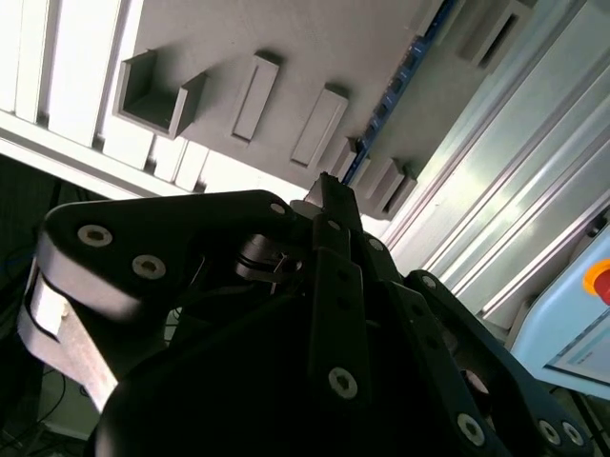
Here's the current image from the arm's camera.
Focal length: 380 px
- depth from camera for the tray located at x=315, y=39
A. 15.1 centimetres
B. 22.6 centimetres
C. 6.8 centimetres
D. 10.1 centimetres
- B
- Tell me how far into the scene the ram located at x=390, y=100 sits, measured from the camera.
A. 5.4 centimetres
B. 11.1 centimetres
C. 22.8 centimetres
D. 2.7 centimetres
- C
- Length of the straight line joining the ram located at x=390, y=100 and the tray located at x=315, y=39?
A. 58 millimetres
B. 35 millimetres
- A
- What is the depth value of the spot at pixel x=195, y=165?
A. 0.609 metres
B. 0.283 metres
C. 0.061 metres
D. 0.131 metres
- B
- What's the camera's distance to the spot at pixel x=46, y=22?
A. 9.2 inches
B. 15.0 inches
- A
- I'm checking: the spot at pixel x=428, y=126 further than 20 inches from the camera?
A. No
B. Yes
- A
